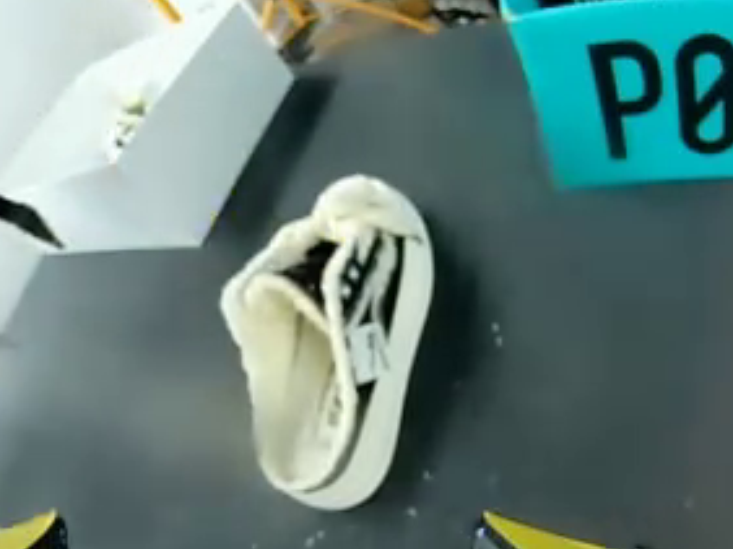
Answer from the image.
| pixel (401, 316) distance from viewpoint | 38 centimetres. |
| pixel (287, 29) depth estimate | 234 centimetres. |
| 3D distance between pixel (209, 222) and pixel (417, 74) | 29 centimetres. |
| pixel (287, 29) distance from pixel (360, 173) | 210 centimetres. |
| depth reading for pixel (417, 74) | 59 centimetres. |
